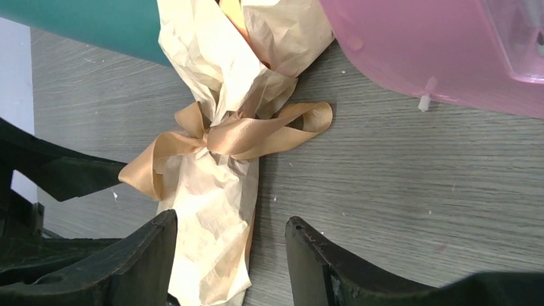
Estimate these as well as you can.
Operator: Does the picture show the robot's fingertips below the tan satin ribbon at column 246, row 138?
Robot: yes
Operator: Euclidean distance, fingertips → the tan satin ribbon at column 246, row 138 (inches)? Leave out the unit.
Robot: 2.8
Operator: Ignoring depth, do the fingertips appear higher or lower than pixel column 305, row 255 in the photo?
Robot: higher
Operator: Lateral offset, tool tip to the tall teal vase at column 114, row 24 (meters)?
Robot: 0.091 left
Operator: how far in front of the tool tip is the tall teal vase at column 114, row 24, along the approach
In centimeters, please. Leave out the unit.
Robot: 17.1
